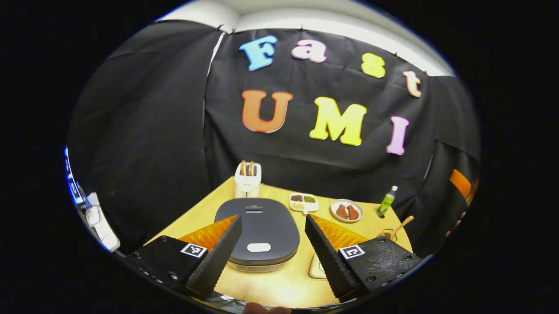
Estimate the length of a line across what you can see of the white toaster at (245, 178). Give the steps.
Physical size ≈ 11.4 cm
Endpoints: (234, 179), (261, 178)
Size in the image = √((261 − 234)² + (179 − 178)²) = 27 px
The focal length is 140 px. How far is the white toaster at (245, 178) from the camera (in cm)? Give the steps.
Distance from the camera = focal length × physical size ÷ size in the image = 140 × 11.4 ÷ 27 = 59.1 cm
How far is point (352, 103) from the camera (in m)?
0.692
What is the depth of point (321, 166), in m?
0.826
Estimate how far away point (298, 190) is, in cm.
88.6
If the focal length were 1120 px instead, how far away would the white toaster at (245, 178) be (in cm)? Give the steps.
Distance from the camera = focal length × physical size ÷ size in the image = 1120 × 11.4 ÷ 27 = 472.9 cm
